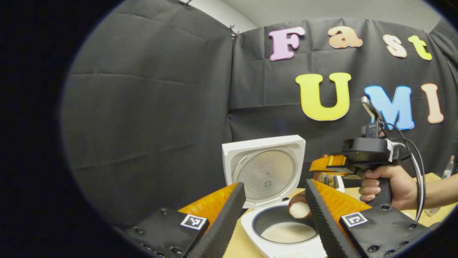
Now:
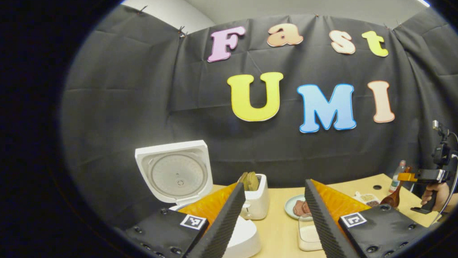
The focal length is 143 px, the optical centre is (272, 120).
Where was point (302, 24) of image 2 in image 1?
[357, 28]
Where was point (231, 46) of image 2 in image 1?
[294, 46]
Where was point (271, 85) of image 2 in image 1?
[341, 85]
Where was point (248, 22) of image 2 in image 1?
[304, 23]
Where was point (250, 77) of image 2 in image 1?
[319, 77]
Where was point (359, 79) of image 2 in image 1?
[414, 81]
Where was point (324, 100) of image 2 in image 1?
[388, 101]
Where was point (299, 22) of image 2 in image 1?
[353, 25]
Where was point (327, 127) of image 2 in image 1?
[390, 127]
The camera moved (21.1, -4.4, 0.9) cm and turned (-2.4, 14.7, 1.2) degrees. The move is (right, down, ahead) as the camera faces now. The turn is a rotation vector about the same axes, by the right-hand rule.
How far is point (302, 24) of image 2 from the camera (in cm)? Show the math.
Match in image 1: (357, 28)
Lens distortion: too large to triangulate
Depth ≈ 80.7 cm
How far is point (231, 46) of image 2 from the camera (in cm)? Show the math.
Match in image 1: (294, 46)
Lens distortion: too large to triangulate
Depth ≈ 88.9 cm
